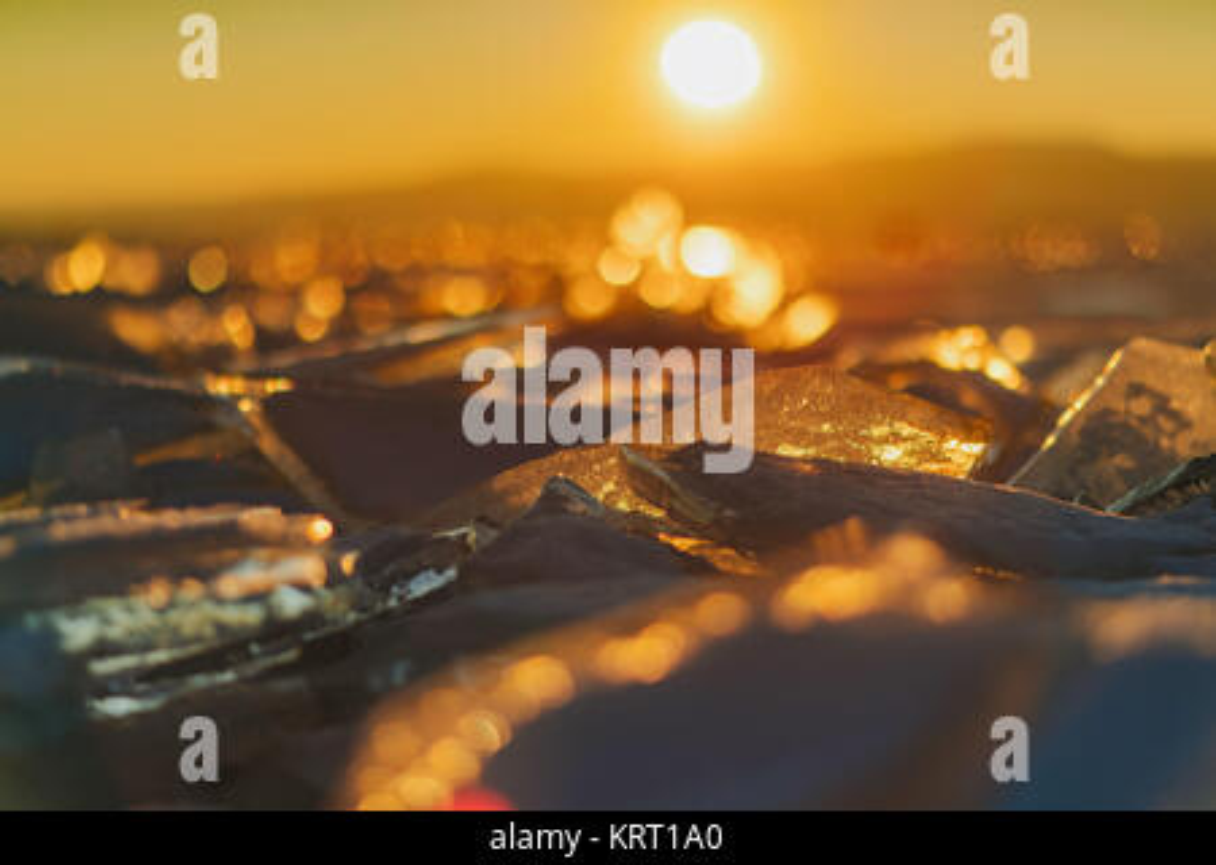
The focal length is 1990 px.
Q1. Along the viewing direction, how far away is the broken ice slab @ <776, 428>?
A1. approximately 1149 millimeters

